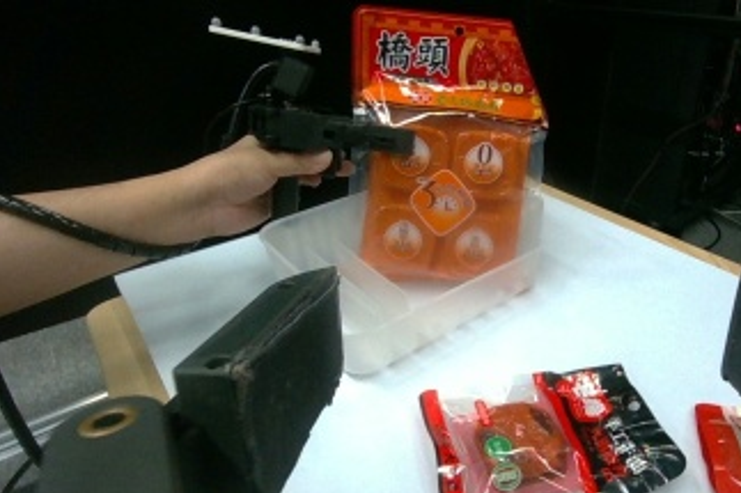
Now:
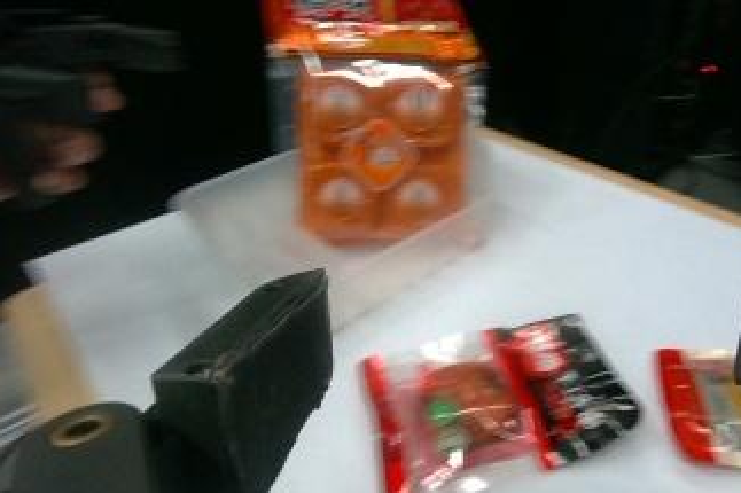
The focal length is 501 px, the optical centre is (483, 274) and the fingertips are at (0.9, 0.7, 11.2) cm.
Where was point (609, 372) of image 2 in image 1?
[650, 422]
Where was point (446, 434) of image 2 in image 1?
[500, 469]
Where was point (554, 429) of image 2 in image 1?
[600, 472]
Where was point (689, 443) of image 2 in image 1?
out of view
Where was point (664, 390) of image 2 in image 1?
[704, 444]
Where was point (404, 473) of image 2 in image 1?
out of view
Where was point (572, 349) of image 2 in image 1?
[615, 397]
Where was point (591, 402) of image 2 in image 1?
[634, 449]
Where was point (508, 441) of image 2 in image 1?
[557, 480]
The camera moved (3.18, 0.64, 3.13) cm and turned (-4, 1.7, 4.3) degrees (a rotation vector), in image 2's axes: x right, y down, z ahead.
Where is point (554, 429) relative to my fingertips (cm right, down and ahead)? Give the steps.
Same point in image 1: (600, 472)
Lens distortion: small
With the camera's turn undone = (600, 472) rotated by (4, -1.7, -4.3) degrees = (595, 423)
Parallax in x = 595 - 554 = 41 px
Pixels from centre = 595 - 483 = 112 px
Depth = (focal length * move right - pixels from centre * move ahead) / parallax = (501 * 3.18 - 112 * 3.13) / 41 = (1593.18 - 350.56) / 41 = 1242.62 / 41 = 30.3 cm
Right of the camera = (x - centre x) * depth / focal length = (554 - 483) * 30.3 / 501 = 4.3 cm
Down from the camera = (y - centre y) * depth / focal length = (429 - 274) * 30.3 / 501 = 9.4 cm
From the fingertips = (right, down, depth) - fingertips = (4.3, 9.4, 30.3) - (0.9, 0.7, 11.2) = (3.4, 8.7, 19.1) cm
Between the fingers? no
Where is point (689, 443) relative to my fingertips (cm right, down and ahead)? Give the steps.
Same point in image 1: out of view, so can't triangulate
Depth: about 28.0 cm
Right of the camera: about 11.6 cm
Down from the camera: about 9.6 cm
From the fingertips = (right, down, depth) - fingertips = (11.6, 9.6, 28.0) - (0.9, 0.7, 11.2) = (10.7, 8.9, 16.8) cm
Between the fingers? no
